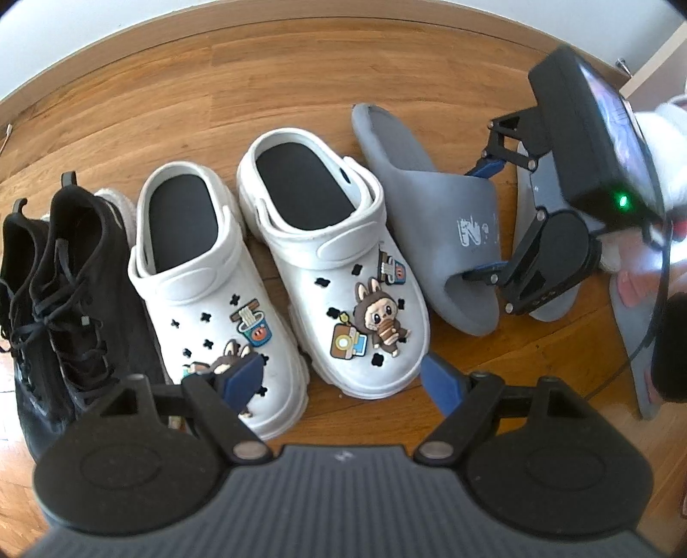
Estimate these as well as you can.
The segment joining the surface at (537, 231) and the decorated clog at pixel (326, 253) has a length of 151 mm.
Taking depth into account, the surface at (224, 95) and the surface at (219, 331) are 316 mm apart.
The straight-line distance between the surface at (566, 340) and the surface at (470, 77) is 419 mm.
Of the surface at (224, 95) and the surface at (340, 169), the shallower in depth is the surface at (340, 169).
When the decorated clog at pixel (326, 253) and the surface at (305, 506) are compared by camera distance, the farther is the decorated clog at pixel (326, 253).
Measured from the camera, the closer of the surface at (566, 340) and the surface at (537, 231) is the surface at (537, 231).
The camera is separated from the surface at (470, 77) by 408 mm.
